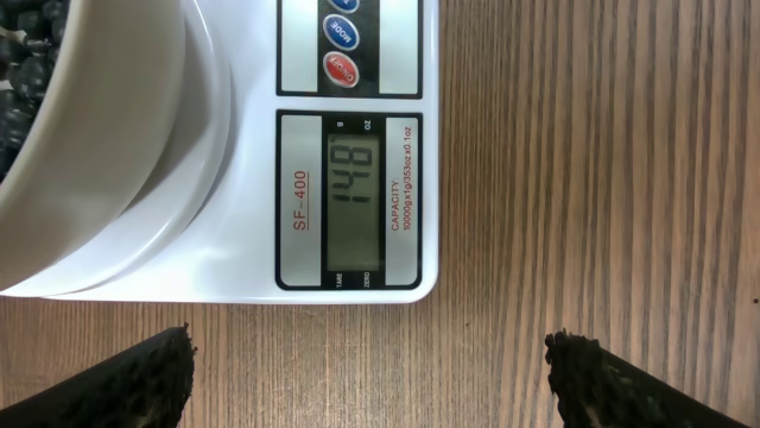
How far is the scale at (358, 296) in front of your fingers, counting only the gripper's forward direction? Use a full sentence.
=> Along the gripper's pointing direction, the scale at (358, 296) lies ahead of the fingertips by 48 mm.
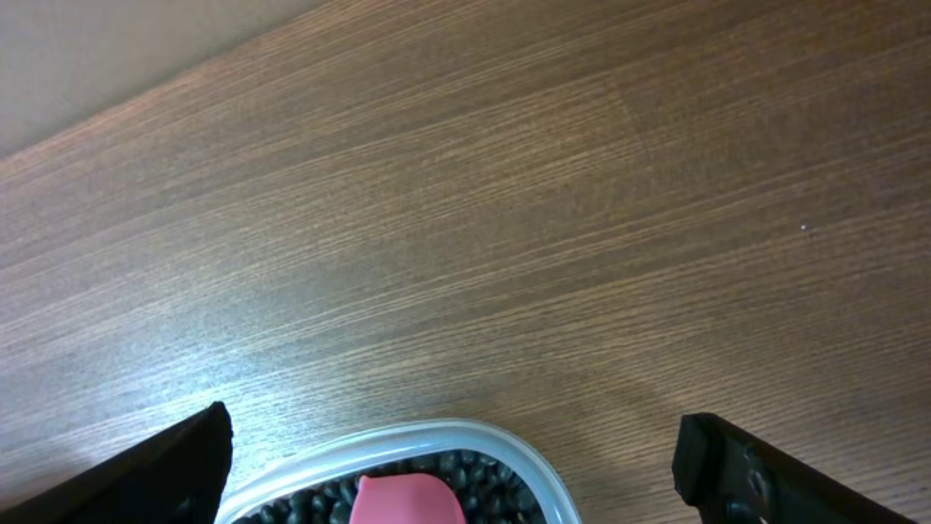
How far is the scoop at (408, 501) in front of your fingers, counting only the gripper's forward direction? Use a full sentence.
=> Along the gripper's pointing direction, the scoop at (408, 501) lies ahead of the fingertips by 57 mm.
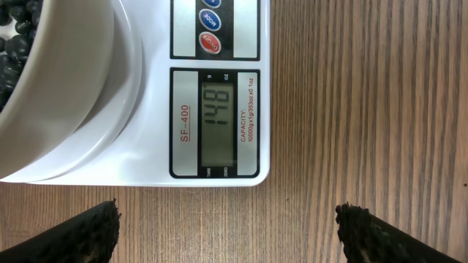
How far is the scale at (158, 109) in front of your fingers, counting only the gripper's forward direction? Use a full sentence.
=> Along the gripper's pointing direction, the scale at (158, 109) lies ahead of the fingertips by 65 mm.
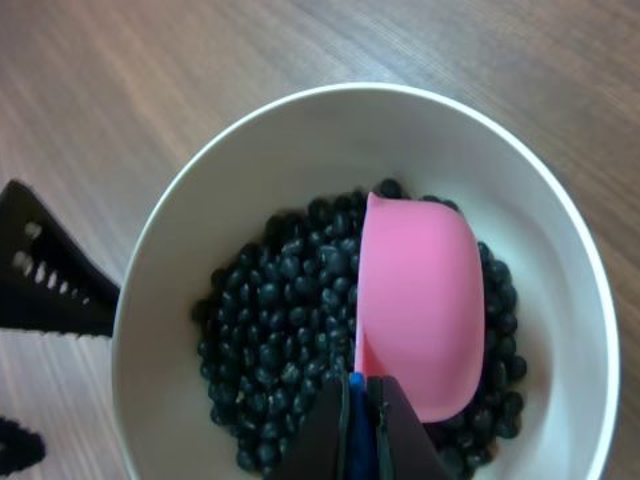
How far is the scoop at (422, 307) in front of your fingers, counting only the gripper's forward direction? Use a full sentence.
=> Along the gripper's pointing direction, the scoop at (422, 307) lies ahead of the fingertips by 34 mm.
